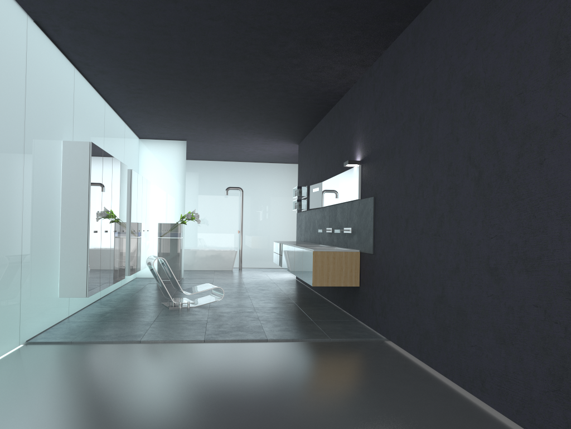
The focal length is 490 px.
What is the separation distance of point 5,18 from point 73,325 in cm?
391

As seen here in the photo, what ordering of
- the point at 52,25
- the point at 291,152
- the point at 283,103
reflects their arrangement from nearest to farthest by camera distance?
the point at 52,25 → the point at 283,103 → the point at 291,152

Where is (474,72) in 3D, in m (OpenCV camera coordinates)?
(1.62, -1.31, 4.24)

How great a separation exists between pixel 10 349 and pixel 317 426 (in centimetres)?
373

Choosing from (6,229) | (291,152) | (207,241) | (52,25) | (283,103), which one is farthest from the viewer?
(207,241)

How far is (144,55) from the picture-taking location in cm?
694

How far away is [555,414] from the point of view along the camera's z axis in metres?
3.15

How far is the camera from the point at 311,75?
25.3 ft

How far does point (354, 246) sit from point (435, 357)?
3.16 m

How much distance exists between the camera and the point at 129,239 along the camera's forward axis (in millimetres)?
10278

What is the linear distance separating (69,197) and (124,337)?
7.32 ft

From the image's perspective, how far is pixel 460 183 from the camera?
14.6 feet

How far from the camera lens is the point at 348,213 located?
27.1 feet

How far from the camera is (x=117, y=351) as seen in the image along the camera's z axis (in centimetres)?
554

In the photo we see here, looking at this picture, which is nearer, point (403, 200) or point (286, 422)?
point (286, 422)

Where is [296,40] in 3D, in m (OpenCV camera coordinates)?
(0.14, -2.36, 6.31)

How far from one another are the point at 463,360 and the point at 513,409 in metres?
0.78

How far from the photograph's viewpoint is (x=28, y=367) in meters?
4.82

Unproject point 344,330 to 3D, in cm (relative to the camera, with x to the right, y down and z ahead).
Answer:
(82, 145, 681)

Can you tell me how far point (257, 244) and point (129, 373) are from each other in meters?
13.0

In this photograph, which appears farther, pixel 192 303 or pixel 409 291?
pixel 192 303

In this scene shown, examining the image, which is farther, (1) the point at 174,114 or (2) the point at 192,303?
(1) the point at 174,114

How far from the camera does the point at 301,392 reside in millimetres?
4223
